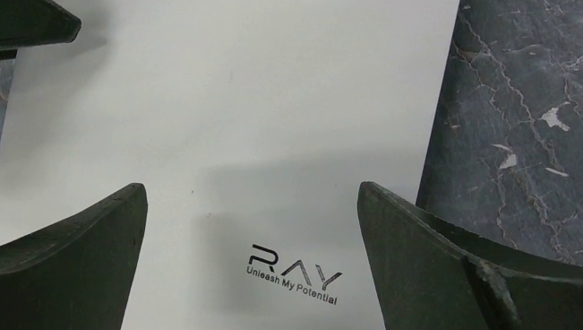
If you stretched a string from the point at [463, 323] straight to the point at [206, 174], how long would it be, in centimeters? 12.6 centimeters
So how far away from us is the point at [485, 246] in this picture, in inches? 3.6 inches
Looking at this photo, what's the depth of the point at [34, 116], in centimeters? 21.3 centimeters
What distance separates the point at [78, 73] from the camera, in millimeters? 204 millimeters
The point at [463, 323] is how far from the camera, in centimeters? 7.9 centimeters
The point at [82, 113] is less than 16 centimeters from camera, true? no
